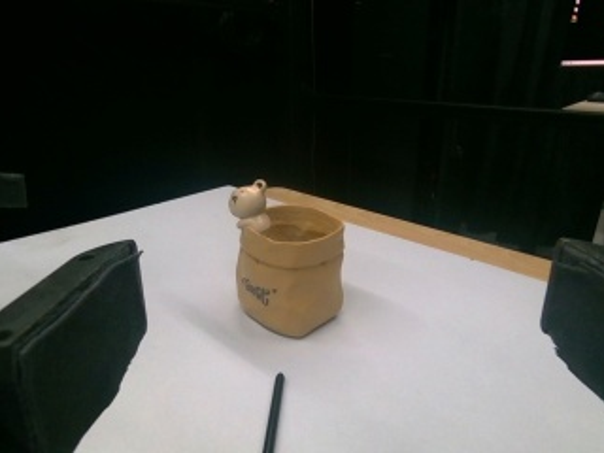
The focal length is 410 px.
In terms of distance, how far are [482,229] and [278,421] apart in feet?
6.790

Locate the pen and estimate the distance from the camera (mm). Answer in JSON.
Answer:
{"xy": [272, 414], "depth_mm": 229}

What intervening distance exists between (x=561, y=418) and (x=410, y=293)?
0.147m

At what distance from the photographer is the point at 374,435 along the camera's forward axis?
220mm

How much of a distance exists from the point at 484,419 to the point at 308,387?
102mm

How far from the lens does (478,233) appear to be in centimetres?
209.3

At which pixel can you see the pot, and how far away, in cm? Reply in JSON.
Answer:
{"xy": [289, 276], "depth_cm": 27.8}

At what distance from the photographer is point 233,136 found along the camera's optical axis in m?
1.265

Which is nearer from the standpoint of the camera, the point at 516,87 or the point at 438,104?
the point at 438,104

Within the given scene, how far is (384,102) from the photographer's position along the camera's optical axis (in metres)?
1.274

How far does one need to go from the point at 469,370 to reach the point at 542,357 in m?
0.057

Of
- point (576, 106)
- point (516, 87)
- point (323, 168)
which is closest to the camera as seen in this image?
point (576, 106)

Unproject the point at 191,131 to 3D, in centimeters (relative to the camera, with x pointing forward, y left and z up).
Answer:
(113.6, 30.5, 26.4)

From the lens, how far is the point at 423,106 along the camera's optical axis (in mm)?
1190

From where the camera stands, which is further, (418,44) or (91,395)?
(418,44)

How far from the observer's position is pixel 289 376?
263mm

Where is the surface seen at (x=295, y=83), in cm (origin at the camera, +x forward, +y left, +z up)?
(140.8, 2.2, 48.9)

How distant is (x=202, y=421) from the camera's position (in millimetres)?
229

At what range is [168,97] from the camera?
1049 millimetres
